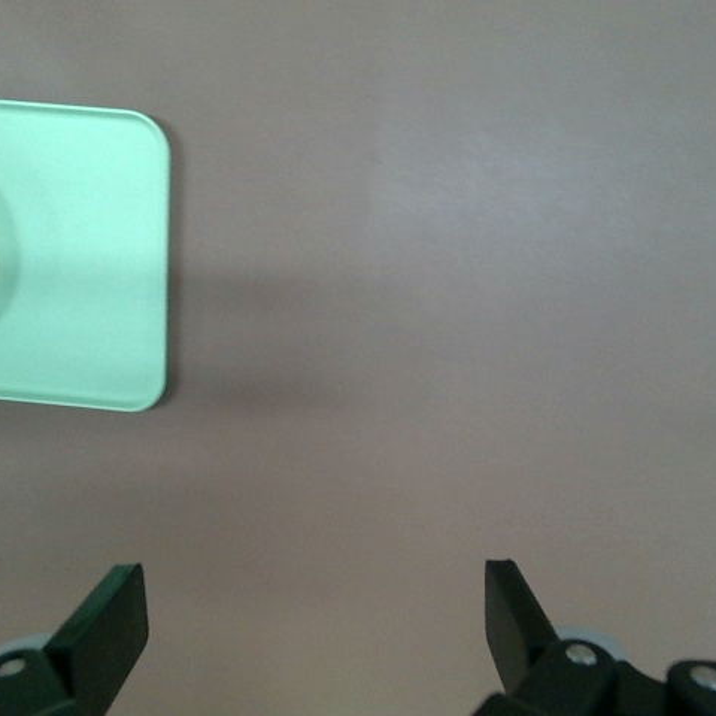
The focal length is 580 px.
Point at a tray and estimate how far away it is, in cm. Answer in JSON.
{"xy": [67, 254], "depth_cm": 51.6}
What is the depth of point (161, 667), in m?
0.610
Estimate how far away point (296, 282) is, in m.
0.515
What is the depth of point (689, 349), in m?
0.513
